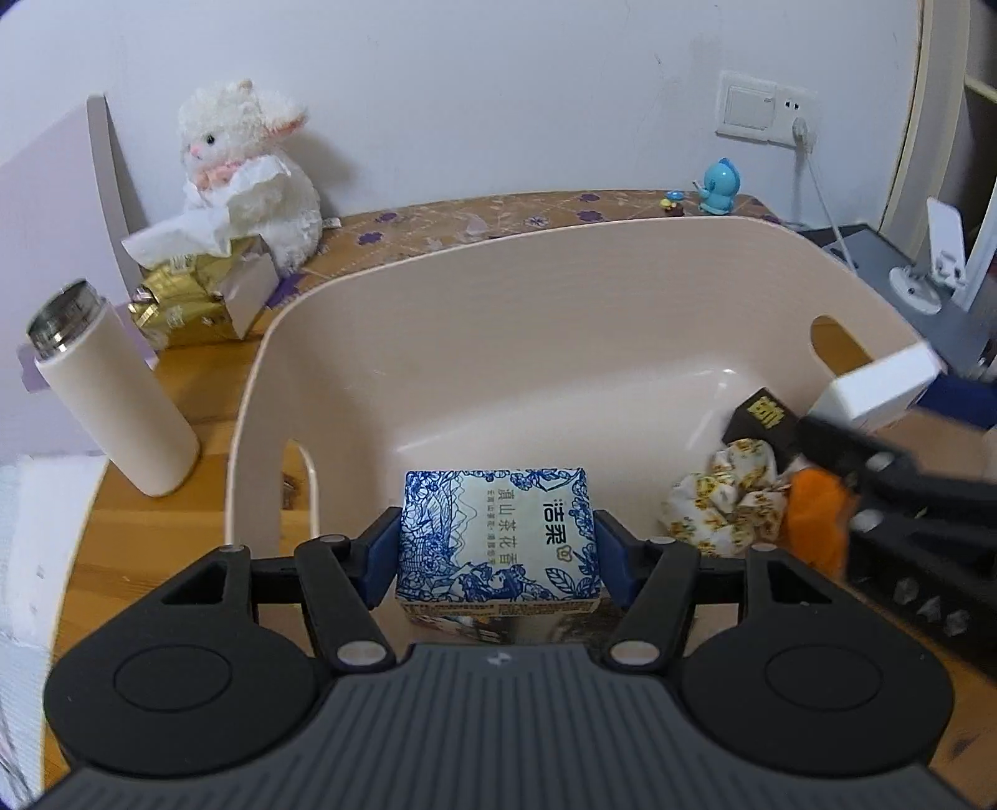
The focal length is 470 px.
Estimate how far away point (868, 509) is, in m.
0.088
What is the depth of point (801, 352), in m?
0.242
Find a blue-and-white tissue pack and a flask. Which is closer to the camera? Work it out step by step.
Blue-and-white tissue pack: pixel (499, 543), depth: about 13.4 cm
Flask: pixel (113, 387), depth: about 20.3 cm
Depths: 13.4 < 20.3
Answer: blue-and-white tissue pack
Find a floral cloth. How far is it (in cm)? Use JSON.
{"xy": [723, 499], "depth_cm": 21.8}
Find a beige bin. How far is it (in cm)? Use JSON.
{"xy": [561, 312], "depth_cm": 25.2}
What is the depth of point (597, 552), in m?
0.132
